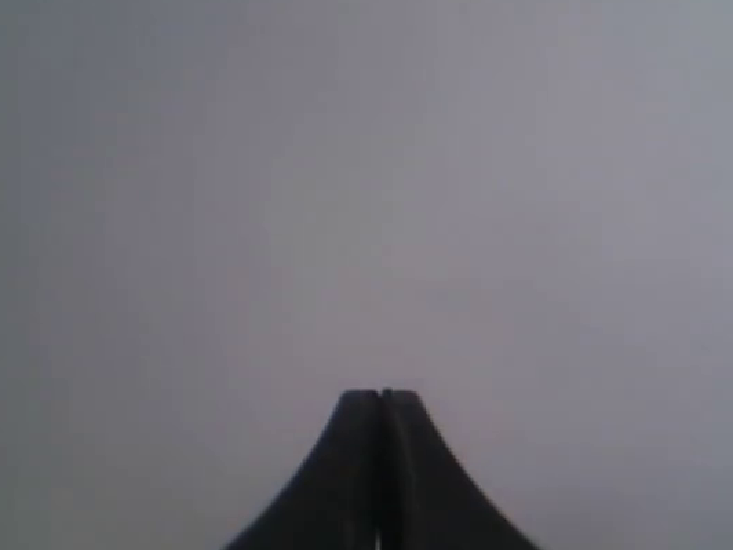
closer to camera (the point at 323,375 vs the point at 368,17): The point at 368,17
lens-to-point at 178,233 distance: 20.5 inches
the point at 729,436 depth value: 24.0 inches
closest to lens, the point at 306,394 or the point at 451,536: The point at 451,536
